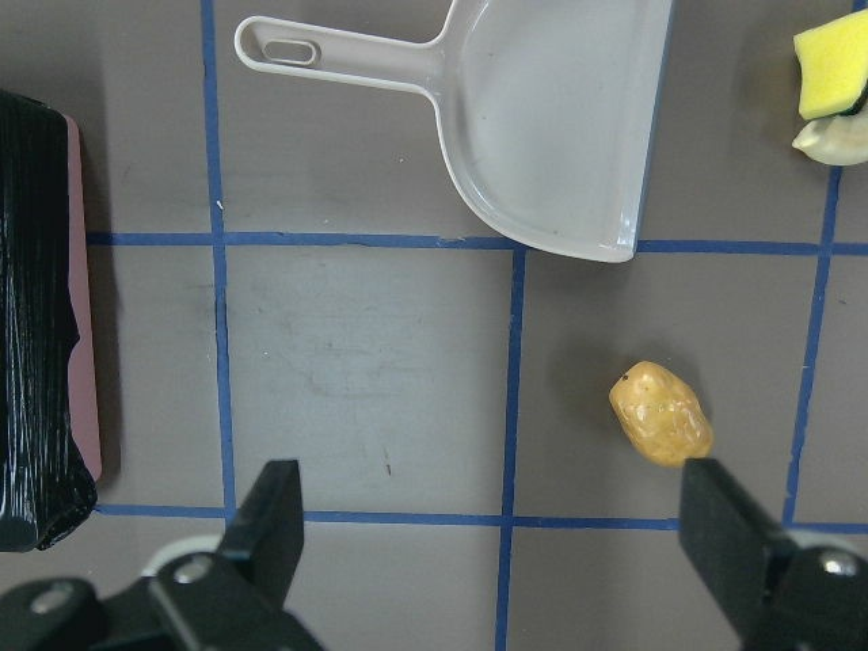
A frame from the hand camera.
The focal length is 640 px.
What would it take, sideways and vertically, for the arm to point at the dustpan handle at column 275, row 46?
(1) 12.3 centimetres left; 15.8 centimetres down
(2) 12.3 centimetres right; 15.8 centimetres up
(3) 12.3 centimetres left; 15.8 centimetres up
(4) 12.3 centimetres right; 15.8 centimetres down
3
At what distance from the camera does the dustpan handle appear?
(1) 80.5 centimetres
(2) 39.6 centimetres
(3) 19.5 centimetres
2
